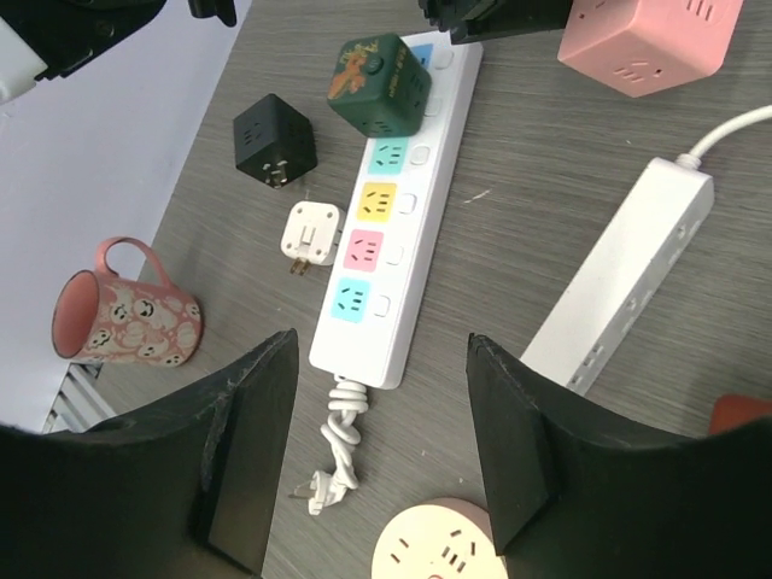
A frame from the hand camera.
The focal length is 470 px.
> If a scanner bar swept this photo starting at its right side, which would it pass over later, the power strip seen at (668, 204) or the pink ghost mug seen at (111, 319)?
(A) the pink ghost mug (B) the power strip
A
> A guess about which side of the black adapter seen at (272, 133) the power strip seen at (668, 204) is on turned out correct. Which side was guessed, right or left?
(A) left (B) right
B
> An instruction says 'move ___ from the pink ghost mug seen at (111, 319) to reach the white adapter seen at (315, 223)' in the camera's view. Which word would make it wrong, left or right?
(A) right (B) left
B
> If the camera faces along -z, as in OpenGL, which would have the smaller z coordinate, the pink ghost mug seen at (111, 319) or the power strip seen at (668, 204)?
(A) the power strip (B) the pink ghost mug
B
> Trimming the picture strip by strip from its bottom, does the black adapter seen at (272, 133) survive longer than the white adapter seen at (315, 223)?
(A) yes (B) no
A
